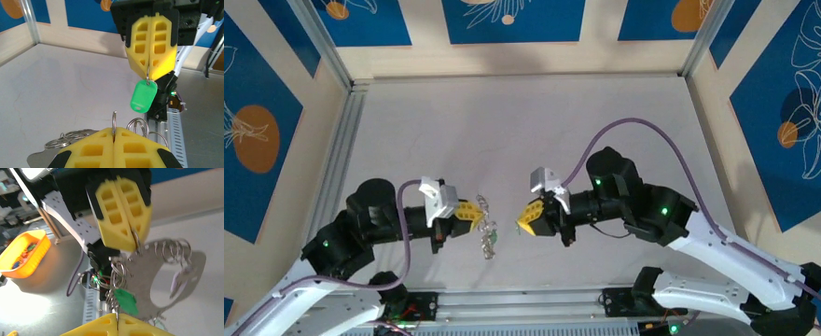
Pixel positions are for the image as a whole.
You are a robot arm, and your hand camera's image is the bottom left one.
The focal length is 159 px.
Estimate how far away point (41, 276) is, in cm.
61.2
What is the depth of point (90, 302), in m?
0.480
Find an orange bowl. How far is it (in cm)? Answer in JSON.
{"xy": [22, 254], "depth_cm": 72.5}
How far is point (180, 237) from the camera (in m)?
0.575
